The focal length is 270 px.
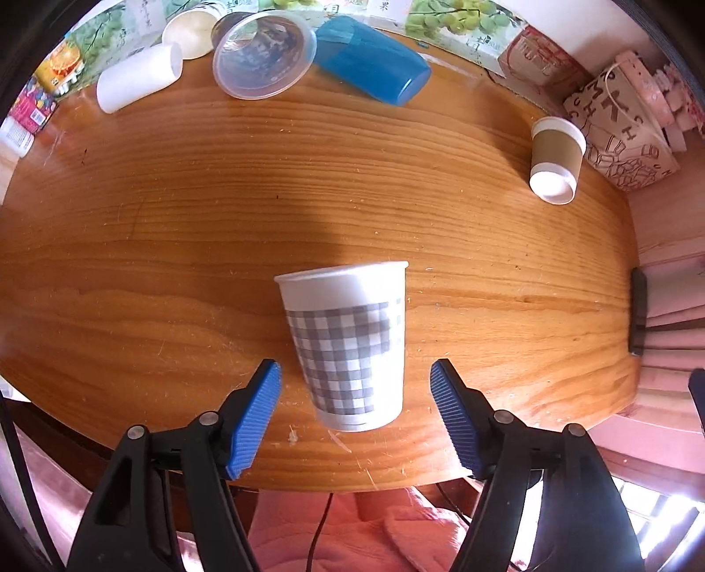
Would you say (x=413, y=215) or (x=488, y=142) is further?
(x=488, y=142)

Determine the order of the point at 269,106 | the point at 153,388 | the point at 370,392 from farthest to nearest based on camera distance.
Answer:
the point at 269,106
the point at 153,388
the point at 370,392

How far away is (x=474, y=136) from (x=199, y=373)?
33.2 cm

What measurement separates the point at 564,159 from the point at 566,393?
0.255 metres

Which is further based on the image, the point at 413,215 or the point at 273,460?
the point at 413,215

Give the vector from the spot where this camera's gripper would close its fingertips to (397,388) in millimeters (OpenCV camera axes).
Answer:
(24, 15, 5)

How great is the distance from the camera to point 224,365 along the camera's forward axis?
17.1cm

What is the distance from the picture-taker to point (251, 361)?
0.175m

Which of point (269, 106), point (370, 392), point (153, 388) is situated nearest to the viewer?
point (370, 392)

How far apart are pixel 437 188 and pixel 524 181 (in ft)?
0.397

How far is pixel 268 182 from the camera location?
0.187 m

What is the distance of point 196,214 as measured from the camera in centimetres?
17.6

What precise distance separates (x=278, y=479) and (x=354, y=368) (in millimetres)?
133

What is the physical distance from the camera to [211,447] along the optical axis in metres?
0.061

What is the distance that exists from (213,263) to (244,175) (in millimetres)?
73

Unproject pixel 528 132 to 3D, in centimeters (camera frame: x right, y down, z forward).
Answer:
(22.8, -21.1, 25.0)

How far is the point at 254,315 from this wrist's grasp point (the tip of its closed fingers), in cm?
8.5

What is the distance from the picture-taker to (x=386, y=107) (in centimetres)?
21.3

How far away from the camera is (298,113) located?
197 millimetres

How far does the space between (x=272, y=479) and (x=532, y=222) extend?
33.8 centimetres

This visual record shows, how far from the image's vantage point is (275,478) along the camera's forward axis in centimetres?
16.7

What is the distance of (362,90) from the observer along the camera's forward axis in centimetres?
21.0

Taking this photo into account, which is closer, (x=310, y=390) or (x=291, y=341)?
(x=310, y=390)

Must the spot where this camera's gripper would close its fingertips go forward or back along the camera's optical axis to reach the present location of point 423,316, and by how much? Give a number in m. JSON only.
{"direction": "forward", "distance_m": 0.068}

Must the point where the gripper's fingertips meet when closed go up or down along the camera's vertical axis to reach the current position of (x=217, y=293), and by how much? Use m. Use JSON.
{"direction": "up", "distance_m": 0.035}

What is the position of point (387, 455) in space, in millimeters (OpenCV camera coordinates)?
(27, 127, 184)

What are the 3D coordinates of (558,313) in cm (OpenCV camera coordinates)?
(21.8, 2.1, 22.7)
